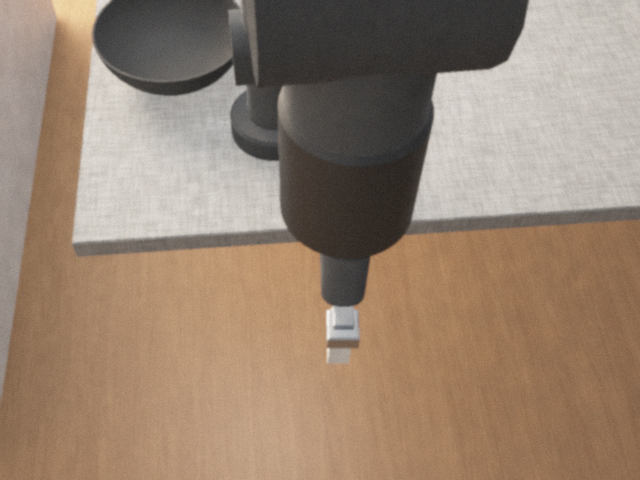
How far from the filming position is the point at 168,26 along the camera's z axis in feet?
3.444

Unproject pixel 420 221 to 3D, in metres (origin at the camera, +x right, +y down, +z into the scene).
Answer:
(0.119, -0.022, 0.894)

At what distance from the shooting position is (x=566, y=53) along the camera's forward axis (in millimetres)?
1066

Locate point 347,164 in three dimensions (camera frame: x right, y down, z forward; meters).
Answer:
(0.011, -0.031, 0.312)

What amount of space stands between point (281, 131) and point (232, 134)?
632mm

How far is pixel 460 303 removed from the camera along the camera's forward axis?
5.461 feet

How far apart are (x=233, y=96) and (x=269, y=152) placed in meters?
0.127

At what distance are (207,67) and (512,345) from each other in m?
0.935

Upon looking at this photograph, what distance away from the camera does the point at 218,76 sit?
952mm

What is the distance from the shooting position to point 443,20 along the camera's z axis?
246 millimetres

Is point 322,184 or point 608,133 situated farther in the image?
point 608,133

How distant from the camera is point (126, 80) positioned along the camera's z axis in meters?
0.932

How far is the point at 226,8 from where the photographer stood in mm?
1021

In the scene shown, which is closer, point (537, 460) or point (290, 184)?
point (290, 184)

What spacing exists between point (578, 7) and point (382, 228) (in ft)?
3.002

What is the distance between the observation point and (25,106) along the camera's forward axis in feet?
5.910

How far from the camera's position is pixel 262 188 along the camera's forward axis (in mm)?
913

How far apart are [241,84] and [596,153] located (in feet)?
1.508

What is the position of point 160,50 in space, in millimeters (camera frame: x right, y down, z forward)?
(-220, -261, 1039)

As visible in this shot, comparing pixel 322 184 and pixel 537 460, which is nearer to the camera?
pixel 322 184

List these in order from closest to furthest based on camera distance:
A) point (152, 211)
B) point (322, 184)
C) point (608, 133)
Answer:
point (322, 184)
point (152, 211)
point (608, 133)

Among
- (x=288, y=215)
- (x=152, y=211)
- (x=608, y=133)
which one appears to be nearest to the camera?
(x=288, y=215)

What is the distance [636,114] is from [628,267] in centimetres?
81.7
